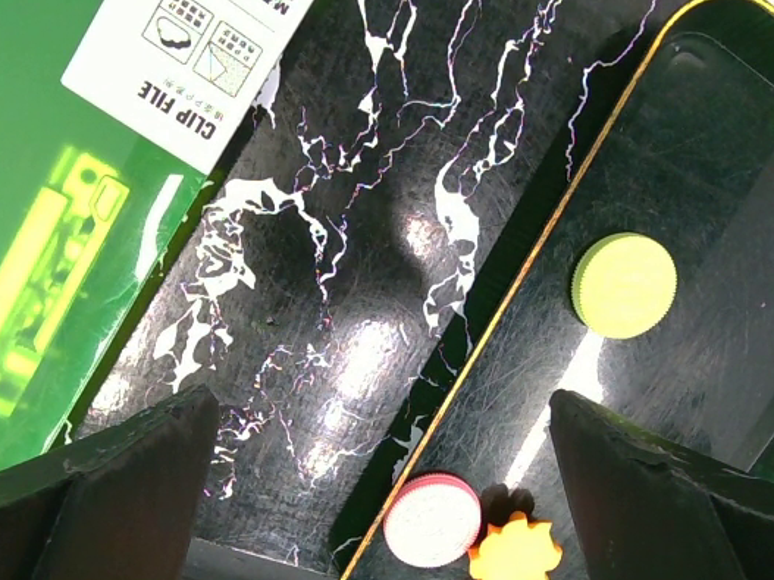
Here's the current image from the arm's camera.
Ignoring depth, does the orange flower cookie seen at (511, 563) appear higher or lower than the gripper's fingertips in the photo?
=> lower
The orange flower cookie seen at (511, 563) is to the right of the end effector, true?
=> yep
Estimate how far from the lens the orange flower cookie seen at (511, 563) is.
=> 0.260 m
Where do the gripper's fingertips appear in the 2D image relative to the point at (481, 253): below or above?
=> below
